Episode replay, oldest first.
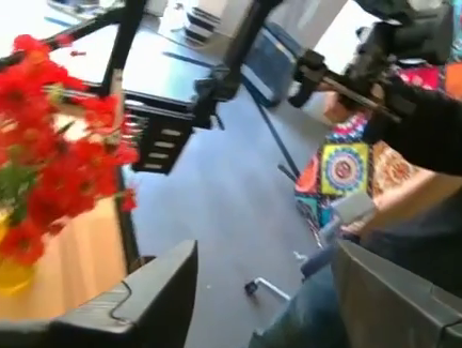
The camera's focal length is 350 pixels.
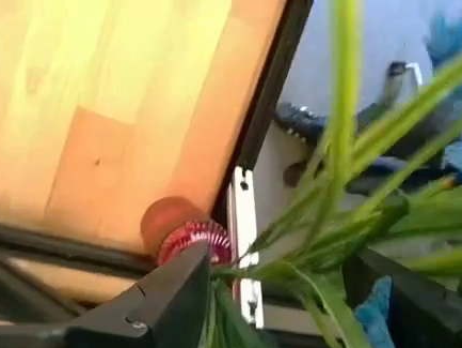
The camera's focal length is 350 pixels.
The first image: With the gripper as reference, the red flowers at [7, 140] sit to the left.
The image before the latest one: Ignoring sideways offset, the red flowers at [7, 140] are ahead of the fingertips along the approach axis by 14.3 cm.
